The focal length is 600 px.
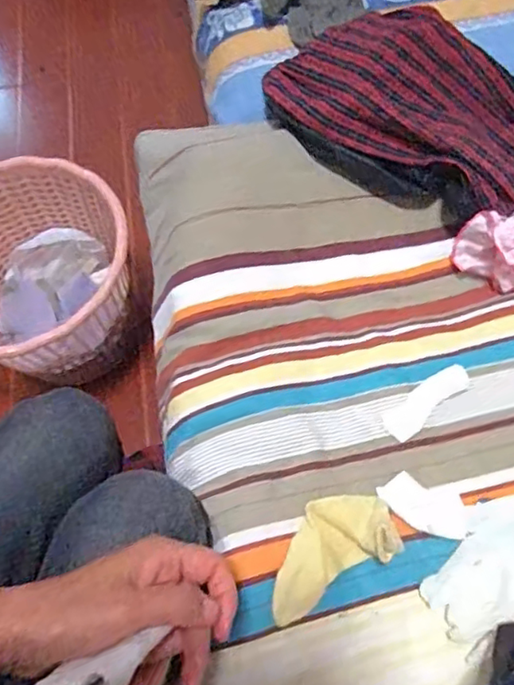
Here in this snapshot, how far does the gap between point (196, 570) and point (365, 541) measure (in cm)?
15.3

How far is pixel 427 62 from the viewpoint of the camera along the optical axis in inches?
21.30

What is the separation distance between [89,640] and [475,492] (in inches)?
12.12

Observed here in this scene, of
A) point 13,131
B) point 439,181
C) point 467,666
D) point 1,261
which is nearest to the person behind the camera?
point 467,666

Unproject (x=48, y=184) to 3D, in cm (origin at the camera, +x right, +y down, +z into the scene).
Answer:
(-28.5, -22.7, 84.8)

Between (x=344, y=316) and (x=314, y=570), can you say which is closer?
(x=314, y=570)

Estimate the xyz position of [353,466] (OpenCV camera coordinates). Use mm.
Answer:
(84, 99, 513)

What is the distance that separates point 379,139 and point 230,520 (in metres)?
0.364

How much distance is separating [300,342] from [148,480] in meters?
0.180

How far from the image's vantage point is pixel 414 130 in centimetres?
53.2

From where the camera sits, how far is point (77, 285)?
0.881 meters

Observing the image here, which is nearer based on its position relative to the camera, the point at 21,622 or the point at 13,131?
the point at 21,622

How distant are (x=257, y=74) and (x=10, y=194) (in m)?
0.396

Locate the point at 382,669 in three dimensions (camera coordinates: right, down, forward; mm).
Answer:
(93, 228, 457)

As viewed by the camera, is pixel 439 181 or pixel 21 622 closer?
pixel 21 622

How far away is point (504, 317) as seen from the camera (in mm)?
537

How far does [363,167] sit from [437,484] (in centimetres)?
30.3

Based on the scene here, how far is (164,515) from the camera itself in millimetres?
440

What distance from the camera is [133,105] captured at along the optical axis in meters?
1.324

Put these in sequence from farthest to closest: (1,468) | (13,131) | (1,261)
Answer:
(13,131), (1,261), (1,468)

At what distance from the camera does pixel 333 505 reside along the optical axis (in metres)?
0.490

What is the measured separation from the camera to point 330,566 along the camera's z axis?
47.6 centimetres

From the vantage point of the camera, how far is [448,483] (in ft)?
1.653
